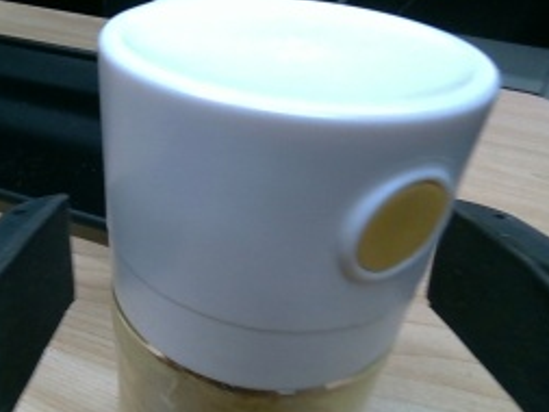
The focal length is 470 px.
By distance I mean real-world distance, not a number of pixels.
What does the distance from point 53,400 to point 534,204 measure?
0.870ft

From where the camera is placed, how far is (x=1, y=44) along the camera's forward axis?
358 millimetres

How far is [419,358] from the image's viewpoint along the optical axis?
0.187m

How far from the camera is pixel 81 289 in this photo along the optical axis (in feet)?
0.596

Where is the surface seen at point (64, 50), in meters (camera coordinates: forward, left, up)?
(0.358, 0.170, 0.126)

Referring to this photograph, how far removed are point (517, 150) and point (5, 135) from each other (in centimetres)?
32.6

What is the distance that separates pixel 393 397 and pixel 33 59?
337 millimetres

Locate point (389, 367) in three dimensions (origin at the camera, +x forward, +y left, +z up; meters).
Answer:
(0.181, -0.041, -0.059)

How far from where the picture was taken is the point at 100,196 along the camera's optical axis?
22.3 centimetres

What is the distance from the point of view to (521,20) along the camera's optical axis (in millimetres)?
1396

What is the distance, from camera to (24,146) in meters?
0.242

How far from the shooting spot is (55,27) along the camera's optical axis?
1.416 ft

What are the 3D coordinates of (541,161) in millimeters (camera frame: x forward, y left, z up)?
(331, -172, 29)

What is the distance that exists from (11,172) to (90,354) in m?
0.115

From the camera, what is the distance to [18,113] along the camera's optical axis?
0.269 metres

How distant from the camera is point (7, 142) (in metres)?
0.243

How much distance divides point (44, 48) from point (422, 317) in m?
0.337
